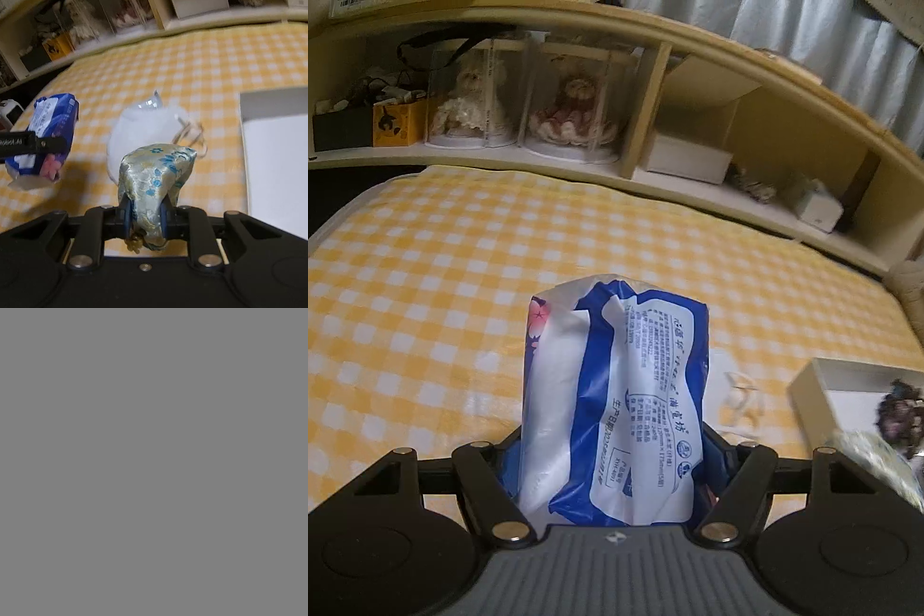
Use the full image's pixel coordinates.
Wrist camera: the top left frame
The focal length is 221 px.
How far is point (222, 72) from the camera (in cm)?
39.6
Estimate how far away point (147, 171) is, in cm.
12.6
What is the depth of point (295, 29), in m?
0.404
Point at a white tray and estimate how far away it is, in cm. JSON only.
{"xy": [299, 174], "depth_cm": 22.0}
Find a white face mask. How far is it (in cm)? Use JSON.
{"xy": [142, 123], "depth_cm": 34.3}
